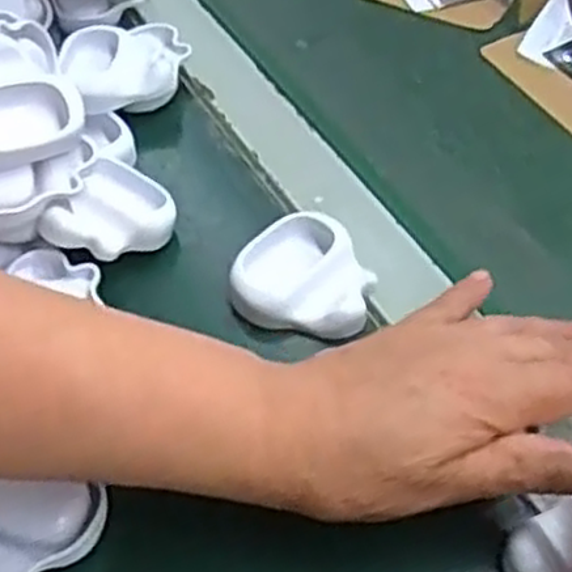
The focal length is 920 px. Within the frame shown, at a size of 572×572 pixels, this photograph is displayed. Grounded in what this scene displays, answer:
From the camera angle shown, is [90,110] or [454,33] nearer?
[90,110]

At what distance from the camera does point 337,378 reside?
325 mm

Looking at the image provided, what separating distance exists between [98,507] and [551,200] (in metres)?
0.263

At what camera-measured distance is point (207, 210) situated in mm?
468

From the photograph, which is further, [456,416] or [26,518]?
[26,518]

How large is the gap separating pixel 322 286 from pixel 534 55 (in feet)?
0.732

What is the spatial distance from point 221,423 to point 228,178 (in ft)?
0.681

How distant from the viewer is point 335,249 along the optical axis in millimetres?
416

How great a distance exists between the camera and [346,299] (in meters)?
0.401

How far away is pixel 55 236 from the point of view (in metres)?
0.412

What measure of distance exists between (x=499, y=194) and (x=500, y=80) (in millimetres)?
97

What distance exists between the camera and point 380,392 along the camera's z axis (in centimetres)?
31.6

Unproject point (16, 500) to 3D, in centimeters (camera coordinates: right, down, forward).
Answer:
(-10.2, 8.1, 35.1)

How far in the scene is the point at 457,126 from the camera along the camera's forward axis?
0.498 meters

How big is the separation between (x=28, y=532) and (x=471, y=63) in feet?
1.170

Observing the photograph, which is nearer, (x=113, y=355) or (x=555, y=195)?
(x=113, y=355)

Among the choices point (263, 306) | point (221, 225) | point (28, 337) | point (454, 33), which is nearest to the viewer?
point (28, 337)

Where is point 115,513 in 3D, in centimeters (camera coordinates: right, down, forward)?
(-6.4, 8.5, 34.8)

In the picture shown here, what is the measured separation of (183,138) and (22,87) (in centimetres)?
11.5

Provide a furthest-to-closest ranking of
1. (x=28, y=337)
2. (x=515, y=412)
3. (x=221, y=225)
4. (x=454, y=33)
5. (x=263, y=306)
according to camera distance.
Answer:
1. (x=454, y=33)
2. (x=221, y=225)
3. (x=263, y=306)
4. (x=515, y=412)
5. (x=28, y=337)

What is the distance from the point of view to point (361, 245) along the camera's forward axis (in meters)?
0.427

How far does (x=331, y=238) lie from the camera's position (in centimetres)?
41.9

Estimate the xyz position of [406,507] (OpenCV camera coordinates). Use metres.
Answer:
(0.040, 0.074, 0.313)
